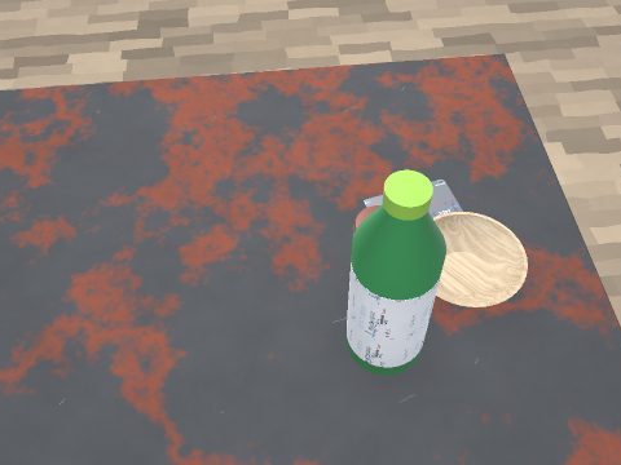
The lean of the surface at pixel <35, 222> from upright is 90°.
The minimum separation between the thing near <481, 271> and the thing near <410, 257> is 18 mm.
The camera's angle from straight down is 37°.
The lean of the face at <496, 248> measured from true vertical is 48°.
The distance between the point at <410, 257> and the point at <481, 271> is 197 mm.
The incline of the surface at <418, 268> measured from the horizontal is 64°.
